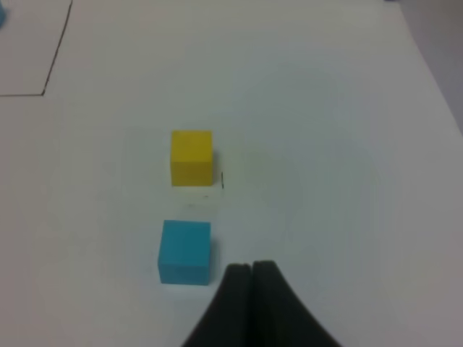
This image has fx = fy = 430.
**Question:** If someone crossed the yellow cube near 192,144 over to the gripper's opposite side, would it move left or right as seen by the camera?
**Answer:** right

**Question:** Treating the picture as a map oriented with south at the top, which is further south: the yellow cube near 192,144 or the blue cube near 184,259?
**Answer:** the yellow cube

